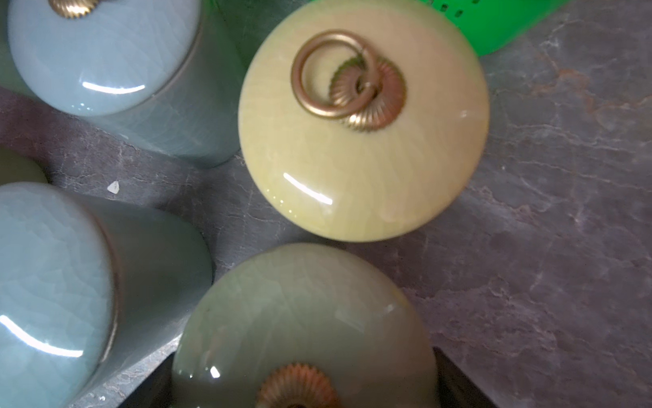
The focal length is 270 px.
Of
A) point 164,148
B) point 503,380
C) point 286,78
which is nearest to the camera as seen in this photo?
point 286,78

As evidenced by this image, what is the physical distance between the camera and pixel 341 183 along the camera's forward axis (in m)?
0.081

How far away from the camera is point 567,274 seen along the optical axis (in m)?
0.166

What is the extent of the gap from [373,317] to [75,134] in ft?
0.773

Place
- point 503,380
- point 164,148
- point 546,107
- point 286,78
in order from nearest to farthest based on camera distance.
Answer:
point 286,78, point 164,148, point 503,380, point 546,107

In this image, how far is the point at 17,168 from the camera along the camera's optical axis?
15.9cm

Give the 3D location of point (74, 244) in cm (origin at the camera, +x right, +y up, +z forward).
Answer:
(-8.4, -1.2, 8.2)

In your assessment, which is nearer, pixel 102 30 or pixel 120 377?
pixel 102 30

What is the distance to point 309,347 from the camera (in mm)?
71

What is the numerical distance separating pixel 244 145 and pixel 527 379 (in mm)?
190

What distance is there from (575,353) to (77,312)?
236 mm

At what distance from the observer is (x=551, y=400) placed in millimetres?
157

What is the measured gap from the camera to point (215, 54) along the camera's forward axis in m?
0.114

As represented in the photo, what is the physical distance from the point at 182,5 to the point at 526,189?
0.643 ft

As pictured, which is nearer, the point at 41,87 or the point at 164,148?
the point at 41,87

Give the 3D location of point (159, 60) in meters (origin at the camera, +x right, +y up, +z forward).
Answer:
(-0.060, 0.048, 0.093)

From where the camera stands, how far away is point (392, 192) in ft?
0.267

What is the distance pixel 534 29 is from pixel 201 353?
0.243 m

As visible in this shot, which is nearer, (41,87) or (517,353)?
(41,87)

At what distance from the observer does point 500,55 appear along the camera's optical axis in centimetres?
18.3

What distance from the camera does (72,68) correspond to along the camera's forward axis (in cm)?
9.0

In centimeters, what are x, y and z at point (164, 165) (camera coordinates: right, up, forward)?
(-11.2, 2.5, 17.8)
